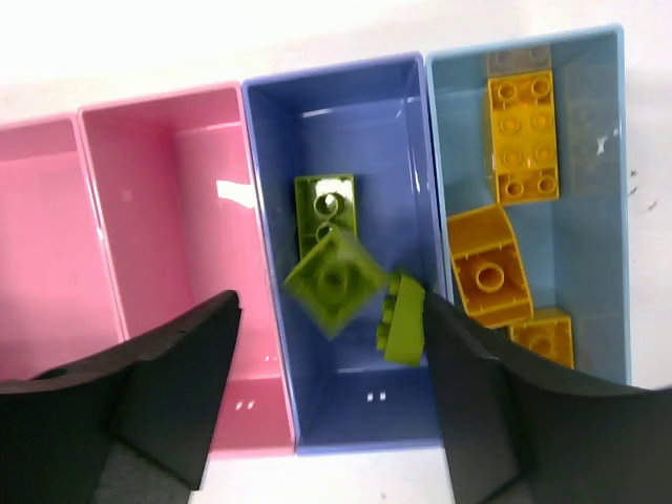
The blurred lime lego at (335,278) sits 19.9 cm from the camera.
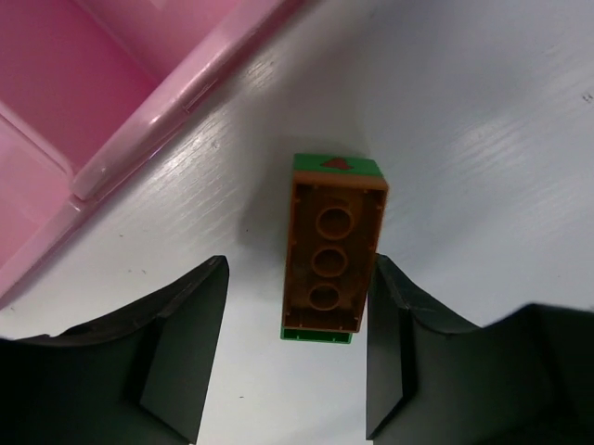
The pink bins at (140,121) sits 6.7 cm from the camera.
